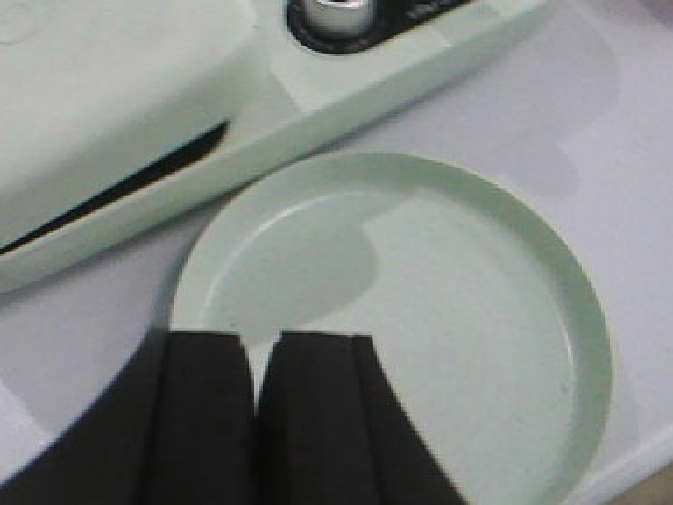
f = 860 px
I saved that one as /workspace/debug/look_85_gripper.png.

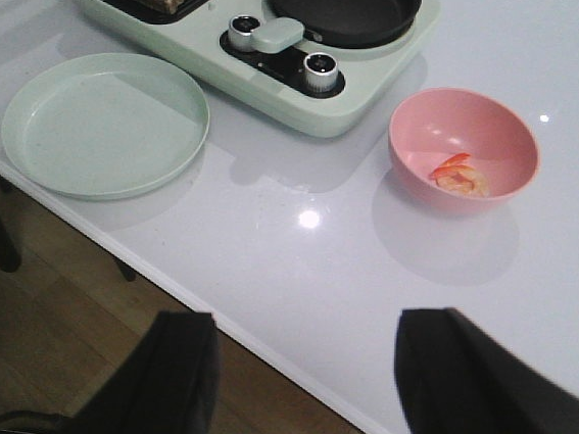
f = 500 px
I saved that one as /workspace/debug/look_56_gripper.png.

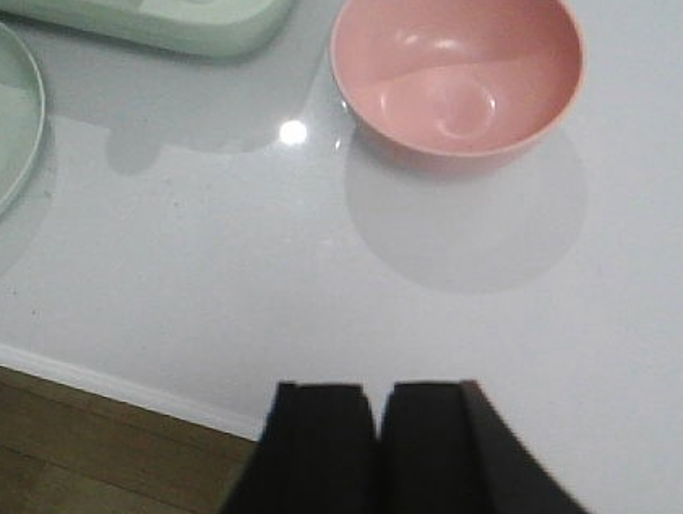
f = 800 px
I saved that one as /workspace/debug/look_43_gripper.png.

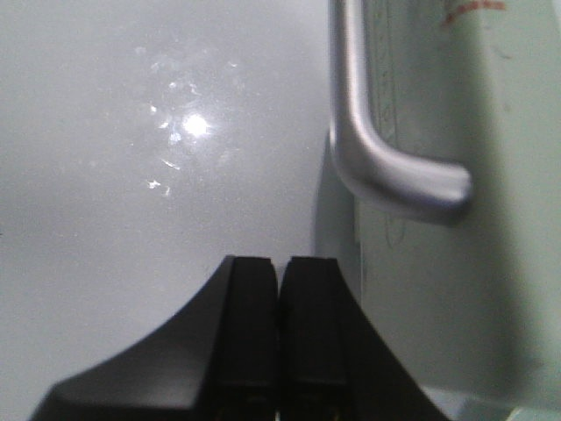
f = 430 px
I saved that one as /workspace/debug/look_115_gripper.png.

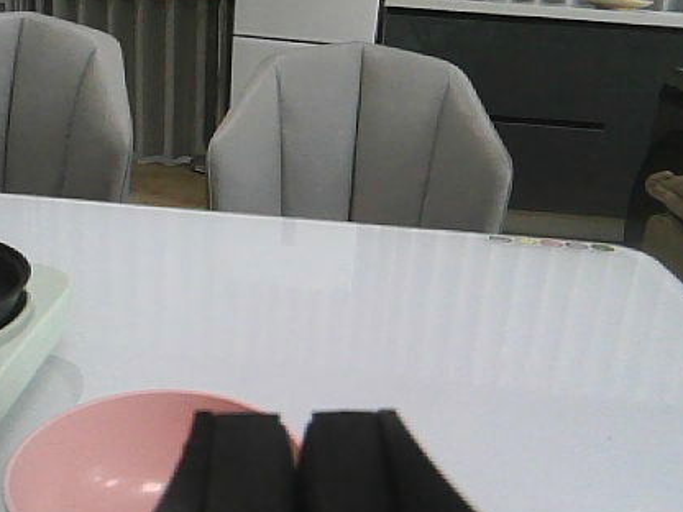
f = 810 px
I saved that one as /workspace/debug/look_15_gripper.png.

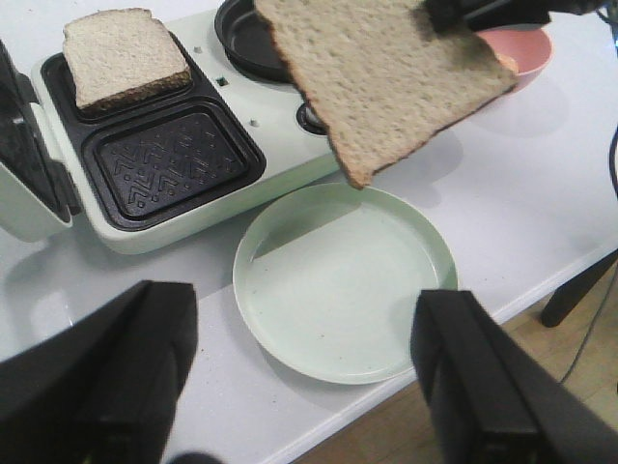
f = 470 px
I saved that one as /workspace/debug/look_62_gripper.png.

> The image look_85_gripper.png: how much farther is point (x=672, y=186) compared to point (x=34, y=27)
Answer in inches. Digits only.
4.5
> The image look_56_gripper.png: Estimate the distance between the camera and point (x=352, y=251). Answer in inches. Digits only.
17.3
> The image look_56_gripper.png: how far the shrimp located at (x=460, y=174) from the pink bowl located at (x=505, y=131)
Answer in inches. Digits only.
2.4
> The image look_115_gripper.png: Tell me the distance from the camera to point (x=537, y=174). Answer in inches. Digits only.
4.9
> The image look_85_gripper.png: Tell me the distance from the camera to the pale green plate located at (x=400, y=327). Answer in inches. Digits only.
15.2
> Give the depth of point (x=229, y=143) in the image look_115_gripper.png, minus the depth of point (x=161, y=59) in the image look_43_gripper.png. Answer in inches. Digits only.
-4.3
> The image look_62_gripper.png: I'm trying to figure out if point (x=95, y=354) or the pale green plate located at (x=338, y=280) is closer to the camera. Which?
point (x=95, y=354)
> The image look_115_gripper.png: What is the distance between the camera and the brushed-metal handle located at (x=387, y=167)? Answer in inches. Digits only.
5.4
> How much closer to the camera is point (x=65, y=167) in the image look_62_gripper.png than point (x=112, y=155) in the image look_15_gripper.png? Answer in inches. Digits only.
34.1
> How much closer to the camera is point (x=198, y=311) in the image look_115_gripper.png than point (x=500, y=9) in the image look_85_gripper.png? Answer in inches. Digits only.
12.7
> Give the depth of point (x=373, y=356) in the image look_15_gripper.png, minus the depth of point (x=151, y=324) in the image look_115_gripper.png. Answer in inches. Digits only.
11.7
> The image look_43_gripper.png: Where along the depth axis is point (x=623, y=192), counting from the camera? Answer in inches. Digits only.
17.5
